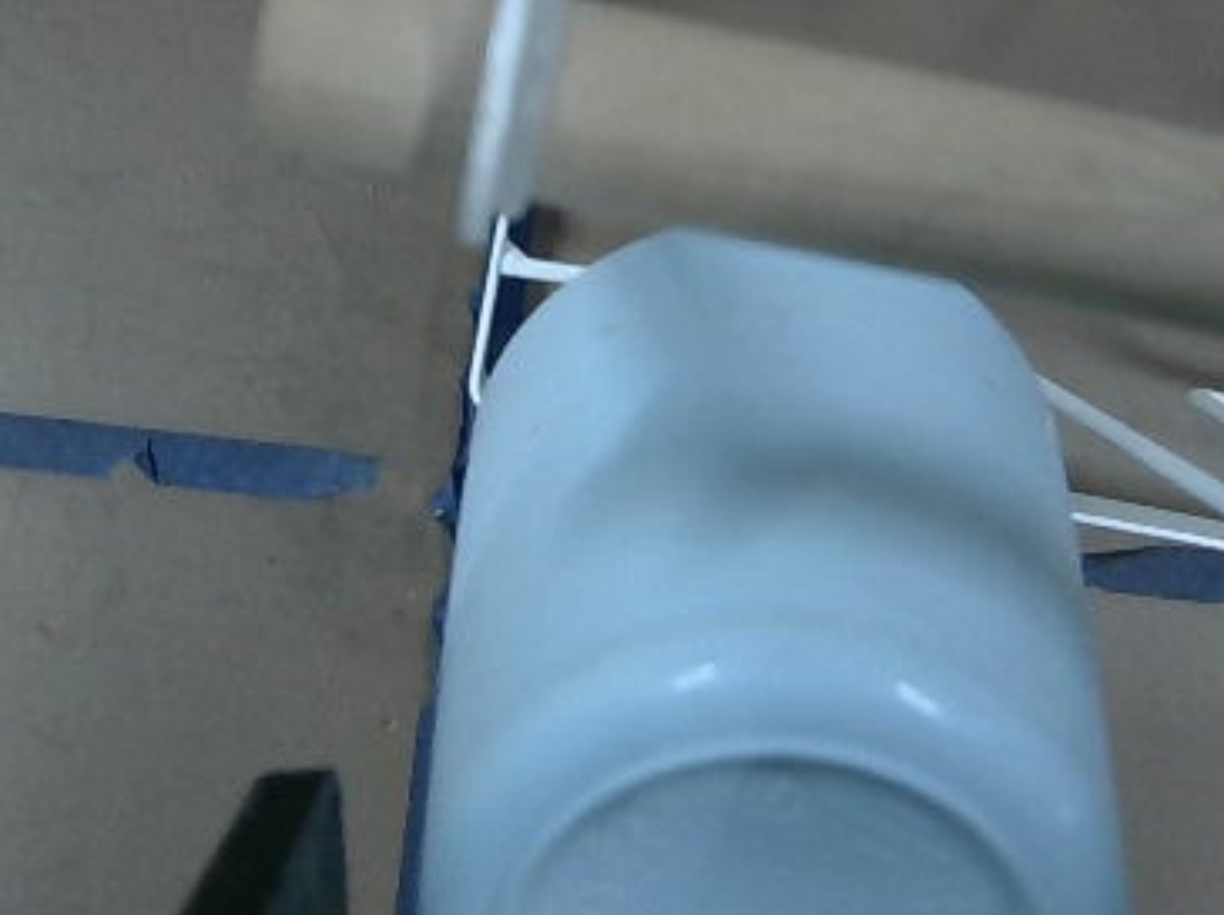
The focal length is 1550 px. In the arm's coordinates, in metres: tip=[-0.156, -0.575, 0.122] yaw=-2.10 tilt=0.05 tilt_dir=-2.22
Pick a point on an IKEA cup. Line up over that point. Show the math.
IKEA cup: at (772, 779)
Where the gripper would land: (812, 811)
Gap right in the image ≈ -0.007 m
Gap up in the image ≈ 0.022 m
Image right, in the arm's axes = (cos(yaw), sin(yaw)) = (cos(-2.10), sin(-2.10)) = (-0.505, -0.863)
Image up, in the arm's axes = (-sin(yaw), cos(yaw)) = (0.863, -0.505)
Move = gap right · image right + gap up · image up = -0.007 · (-0.505, -0.863) + 0.022 · (0.863, -0.505) = (0.023, -0.005) m
Target = tip + move = (-0.156, -0.575) + (0.023, -0.005) = (-0.133, -0.580) m
Distance to move = √(0.023² + (-0.005)²) = 0.024 m
Lined up already (within 0.02 m)? 0.024 ≥ 0.02, so no
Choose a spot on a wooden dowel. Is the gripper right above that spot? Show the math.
Wooden dowel: at (957, 152)
Where the gripper would land: (812, 811)
Gap right in the image ≈ 0.003 m
Gap up in the image ≈ 0.070 m
Image right, in the arm's axes = (cos(yaw), sin(yaw)) = (cos(-2.10), sin(-2.10)) = (-0.505, -0.863)
Image up, in the arm's axes = (-sin(yaw), cos(yaw)) = (0.863, -0.505)
Move = gap right · image right + gap up · image up = 0.003 · (-0.505, -0.863) + 0.070 · (0.863, -0.505) = (0.059, -0.038) m
Target = tip + move = (-0.156, -0.575) + (0.059, -0.038) = (-0.097, -0.613) m
Distance to move = √(0.059² + (-0.038)²) = 0.070 m
Lined up (within 0.02 m)? 0.070 ≥ 0.02, so no
